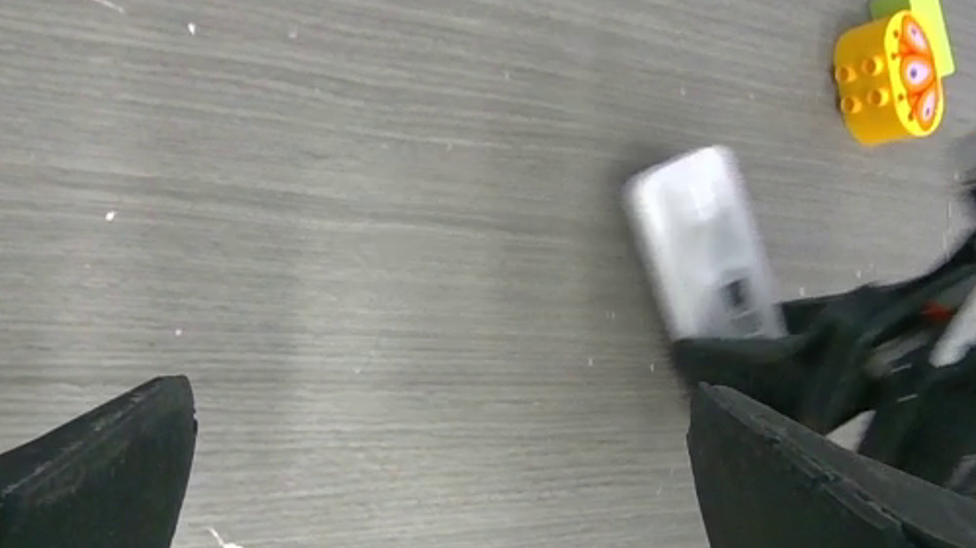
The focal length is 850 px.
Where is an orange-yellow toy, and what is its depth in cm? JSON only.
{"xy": [888, 81], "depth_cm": 42.2}
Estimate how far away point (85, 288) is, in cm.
28.2
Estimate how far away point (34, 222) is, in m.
0.275
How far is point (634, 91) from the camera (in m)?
0.387
